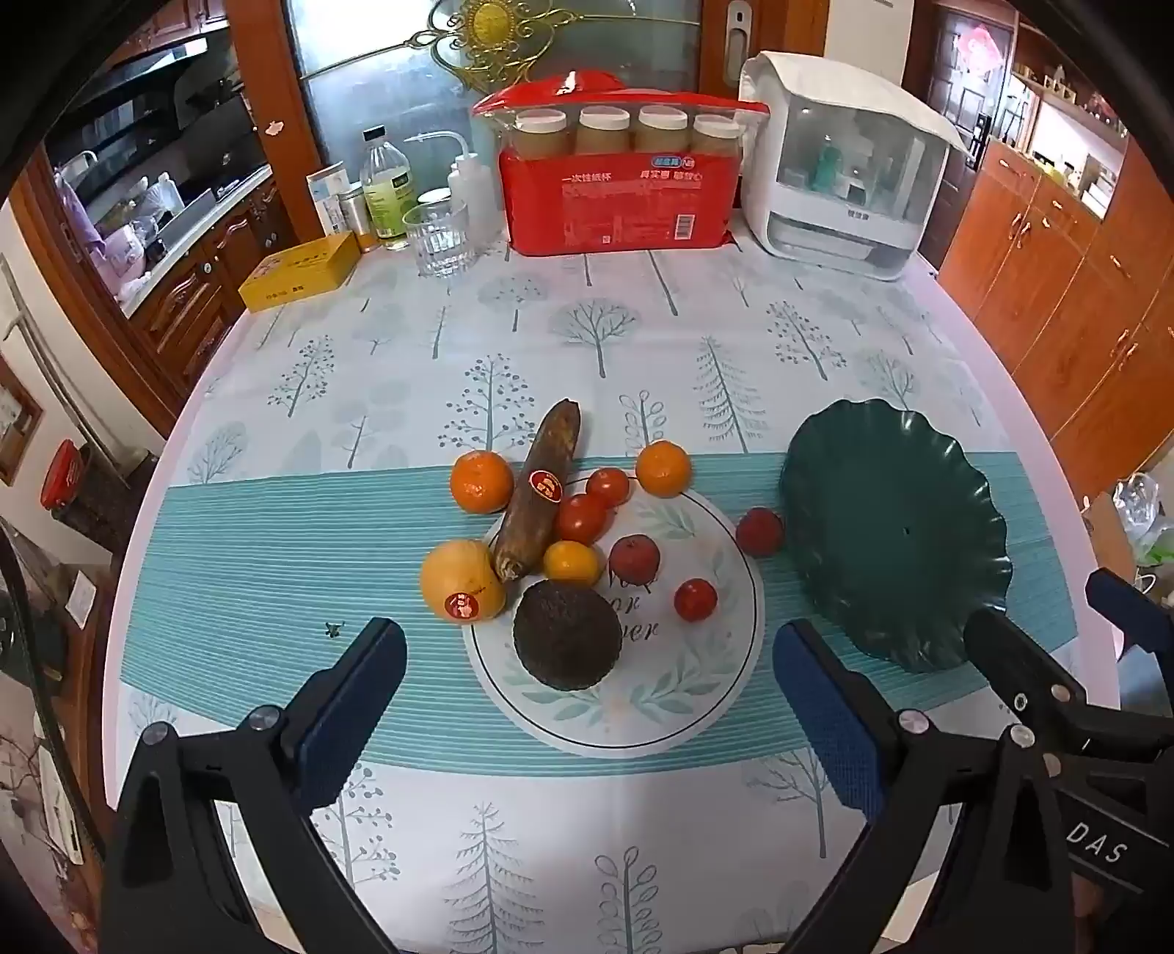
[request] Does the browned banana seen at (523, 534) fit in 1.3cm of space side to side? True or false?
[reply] false
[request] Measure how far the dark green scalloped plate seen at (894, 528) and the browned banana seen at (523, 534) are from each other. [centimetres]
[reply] approx. 29.2cm
